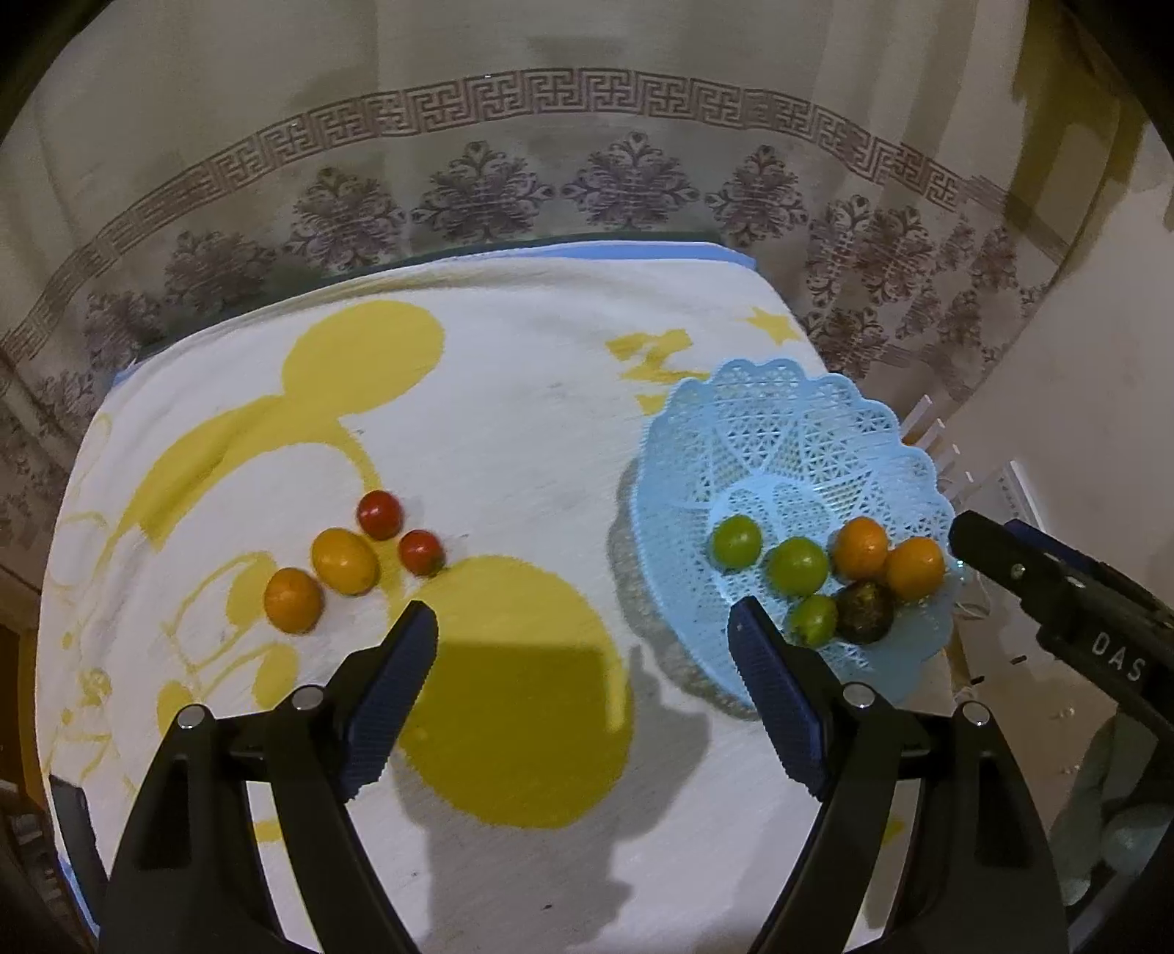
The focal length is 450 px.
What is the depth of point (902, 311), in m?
0.448
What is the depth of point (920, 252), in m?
0.369
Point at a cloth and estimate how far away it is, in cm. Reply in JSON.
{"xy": [515, 114], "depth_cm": 30.6}
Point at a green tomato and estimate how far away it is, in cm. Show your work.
Location: (735, 544)
Opposite edges: (736, 514), (736, 569)
Apparent size = 569 − 514 = 55 px
Real size ≈ 3.0 cm
Distance = focal length × real size ÷ apparent size = 450 × 3.0 ÷ 55 = 24.5 cm
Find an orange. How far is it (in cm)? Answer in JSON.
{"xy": [862, 544], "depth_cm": 22.7}
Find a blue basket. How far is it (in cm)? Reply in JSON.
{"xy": [792, 452], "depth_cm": 28.2}
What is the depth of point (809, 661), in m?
0.083
